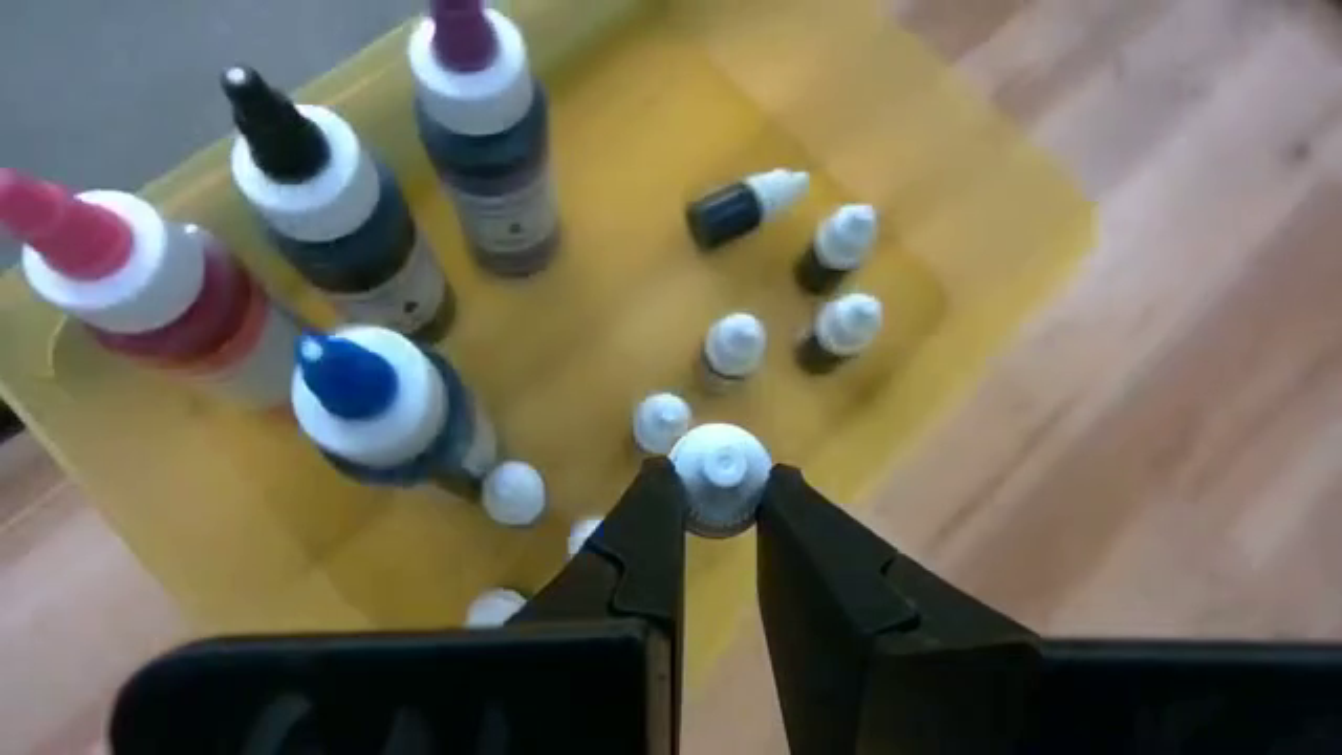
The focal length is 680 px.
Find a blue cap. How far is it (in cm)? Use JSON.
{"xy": [347, 374], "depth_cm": 12.3}
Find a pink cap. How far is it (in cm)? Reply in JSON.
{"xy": [72, 229], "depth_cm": 12.2}
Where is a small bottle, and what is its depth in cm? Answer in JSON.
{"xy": [323, 196], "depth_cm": 14.7}
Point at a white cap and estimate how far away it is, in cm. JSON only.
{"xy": [663, 416], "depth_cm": 19.8}
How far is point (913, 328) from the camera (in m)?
0.26
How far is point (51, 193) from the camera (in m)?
0.12
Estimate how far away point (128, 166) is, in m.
0.24
